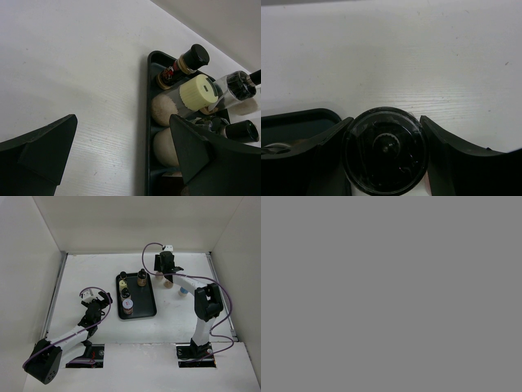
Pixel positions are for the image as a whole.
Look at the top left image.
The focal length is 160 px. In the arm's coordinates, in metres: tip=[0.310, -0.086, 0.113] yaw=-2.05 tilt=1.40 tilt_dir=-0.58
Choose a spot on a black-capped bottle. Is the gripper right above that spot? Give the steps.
Black-capped bottle: pixel (191, 61)
Going straight down, the gripper lands at: (89, 141)
Error right in the image ≈ 0.131 m
Error up in the image ≈ 0.128 m
Image right, in the arm's axes = (cos(yaw), sin(yaw)) = (cos(-2.05), sin(-2.05)) = (-0.461, -0.887)
Image up, in the arm's axes = (-sin(yaw), cos(yaw)) = (0.887, -0.461)
Move = error right × image right + error up × image up = 0.131 × (-0.461, -0.887) + 0.128 × (0.887, -0.461) = (0.053, -0.175) m
New position = tip + move = (0.310, -0.086) + (0.053, -0.175) = (0.363, -0.261) m
Distance to move = √(0.053² + (-0.175)²) = 0.183 m
Lined up (within 0.02 m)? 0.183 ≥ 0.02, so no
